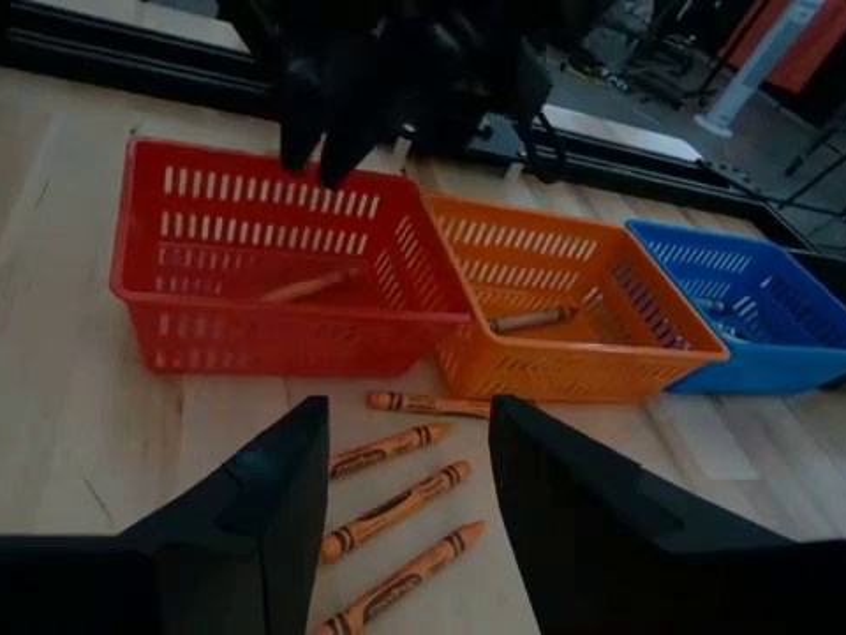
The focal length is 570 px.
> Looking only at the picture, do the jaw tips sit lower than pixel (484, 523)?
nope
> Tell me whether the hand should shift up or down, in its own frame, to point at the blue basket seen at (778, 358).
down
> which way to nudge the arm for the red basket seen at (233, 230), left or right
left
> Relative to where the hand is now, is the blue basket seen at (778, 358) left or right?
right
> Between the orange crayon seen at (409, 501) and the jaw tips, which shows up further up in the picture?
the jaw tips
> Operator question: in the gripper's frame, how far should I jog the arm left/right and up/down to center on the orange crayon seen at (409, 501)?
right by 0.5 in and down by 4.0 in
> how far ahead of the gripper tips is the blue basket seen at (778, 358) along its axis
8.1 in
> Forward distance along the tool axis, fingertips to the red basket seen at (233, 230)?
8.6 in
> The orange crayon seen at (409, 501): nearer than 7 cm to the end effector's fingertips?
nope
